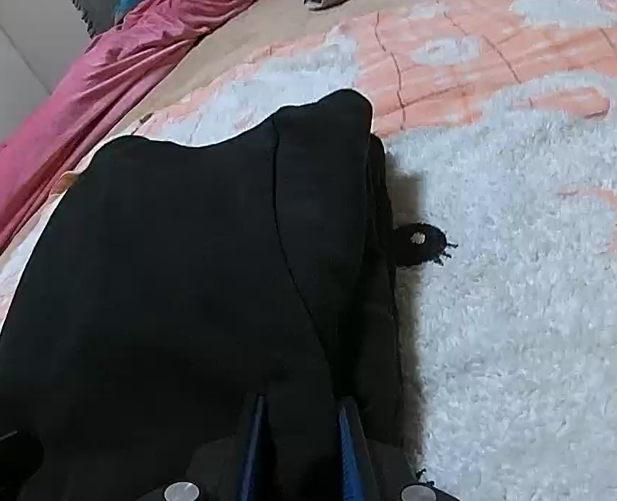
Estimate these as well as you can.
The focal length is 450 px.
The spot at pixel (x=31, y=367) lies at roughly 14.5 centimetres from the camera.
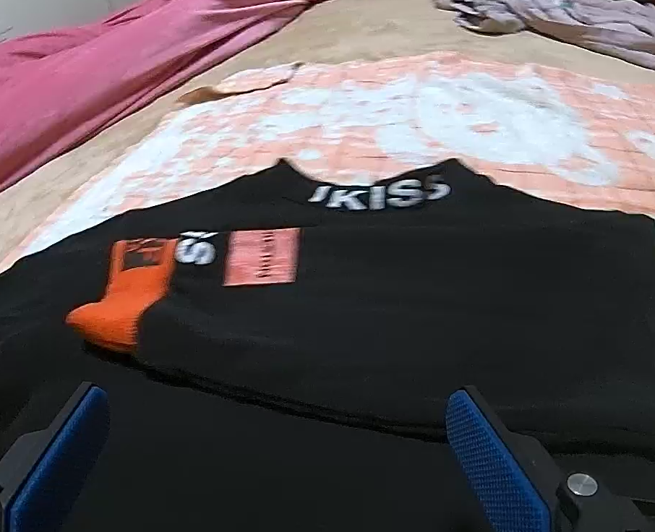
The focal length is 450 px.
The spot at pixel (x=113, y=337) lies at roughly 21.6 centimetres from the camera.
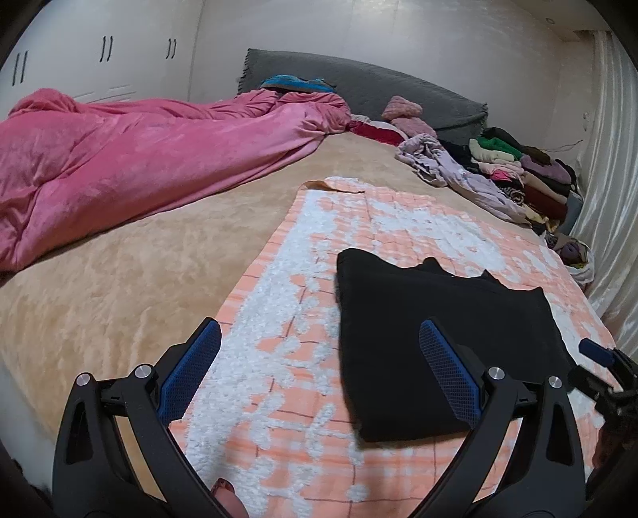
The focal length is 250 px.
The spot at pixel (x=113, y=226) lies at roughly 31.4 centimetres from the camera.
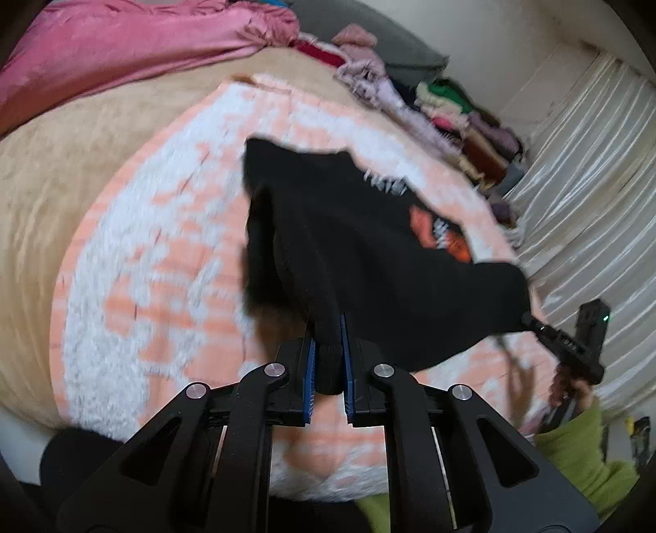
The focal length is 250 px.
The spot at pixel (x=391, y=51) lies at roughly 142.0 centimetres from the camera.
